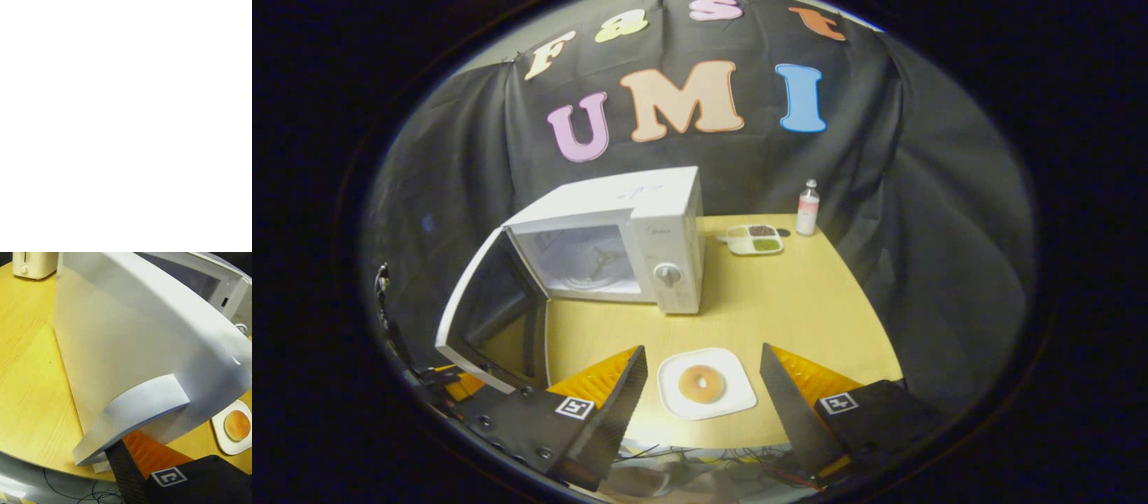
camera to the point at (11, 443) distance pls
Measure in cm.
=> 22.7 cm.
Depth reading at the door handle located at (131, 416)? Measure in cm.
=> 10.8 cm.
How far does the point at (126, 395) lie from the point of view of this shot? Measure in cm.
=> 11.4 cm.
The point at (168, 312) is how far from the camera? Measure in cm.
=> 10.8 cm.
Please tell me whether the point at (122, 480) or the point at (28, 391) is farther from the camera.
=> The point at (28, 391).
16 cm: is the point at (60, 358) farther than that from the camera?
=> Yes.
